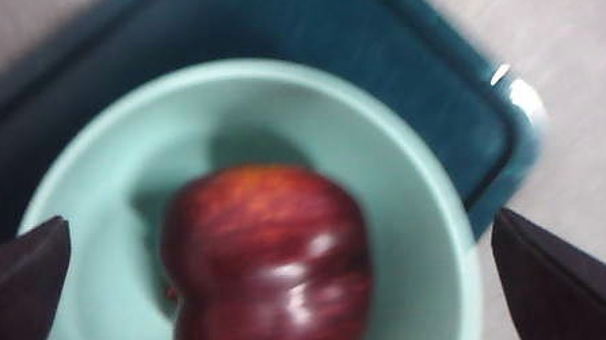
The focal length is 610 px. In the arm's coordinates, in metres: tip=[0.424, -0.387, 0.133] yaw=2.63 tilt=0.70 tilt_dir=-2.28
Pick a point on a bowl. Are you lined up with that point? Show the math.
Bowl: pixel (423, 203)
Going straight down, the gripper lands at: (257, 247)
Gap right in the picture: about 0.052 m
Gap up in the picture: about 0.014 m
Picture right, in the arm's axes = (cos(yaw), sin(yaw)) = (cos(2.63), sin(2.63)) = (-0.872, 0.490)
Picture up, in the arm's axes = (-sin(yaw), cos(yaw)) = (-0.490, -0.872)
Move = gap right * picture right + gap up * picture up = 0.052 * (-0.872, 0.490) + 0.014 * (-0.490, -0.872) = (-0.052, 0.013) m
Target = tip + move = (0.424, -0.387) + (-0.052, 0.013) = (0.372, -0.374) m
Length of the move = sqrt((-0.052)^2 + 0.013^2) = 0.054 m
Lined up (within 0.02 m)? 0.054 >= 0.02, so no
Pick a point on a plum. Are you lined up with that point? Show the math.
Plum: pixel (269, 278)
Going straight down, the gripper lands at: (257, 247)
Gap right in the picture: about 0.004 m
Gap up in the picture: about -0.008 m
Picture right, in the arm's axes = (cos(yaw), sin(yaw)) = (cos(2.63), sin(2.63)) = (-0.872, 0.490)
Picture up, in the arm's axes = (-sin(yaw), cos(yaw)) = (-0.490, -0.872)
Move = gap right * picture right + gap up * picture up = 0.004 * (-0.872, 0.490) + (-0.008) * (-0.490, -0.872) = (0.000, 0.009) m
Target = tip + move = (0.424, -0.387) + (0.000, 0.009) = (0.424, -0.378) m
Length of the move = sqrt(0.000^2 + 0.009^2) = 0.009 m
Lined up (within 0.02 m)? 0.009 < 0.02, so yes
